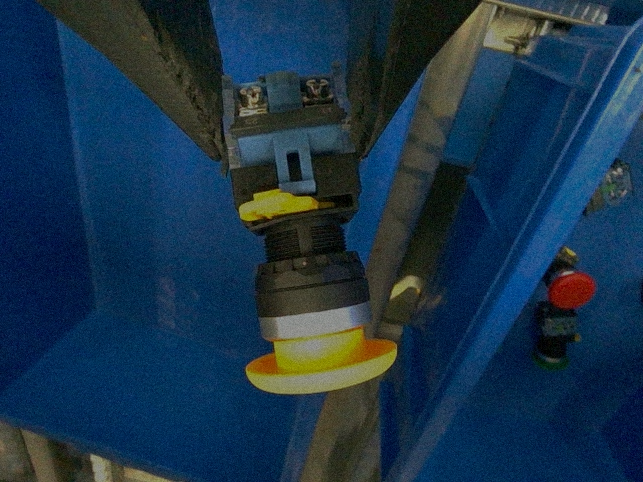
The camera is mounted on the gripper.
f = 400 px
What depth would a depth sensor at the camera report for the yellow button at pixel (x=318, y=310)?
It's about 3.4 in away.
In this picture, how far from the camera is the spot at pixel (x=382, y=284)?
Estimated at 17.7 in.
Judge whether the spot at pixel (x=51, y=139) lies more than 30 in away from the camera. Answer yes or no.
No
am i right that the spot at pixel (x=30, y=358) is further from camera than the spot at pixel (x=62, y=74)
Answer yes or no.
Yes
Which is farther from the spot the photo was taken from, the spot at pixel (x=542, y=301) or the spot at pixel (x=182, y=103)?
That's the spot at pixel (x=542, y=301).
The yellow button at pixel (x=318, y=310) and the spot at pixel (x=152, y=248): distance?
~18.0 in
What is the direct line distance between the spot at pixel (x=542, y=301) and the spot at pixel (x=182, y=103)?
It's about 18.7 in.
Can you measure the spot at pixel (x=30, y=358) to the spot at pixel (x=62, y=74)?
About 12.7 in, straight-line.
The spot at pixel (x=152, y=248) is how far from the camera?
It's about 19.4 in away.
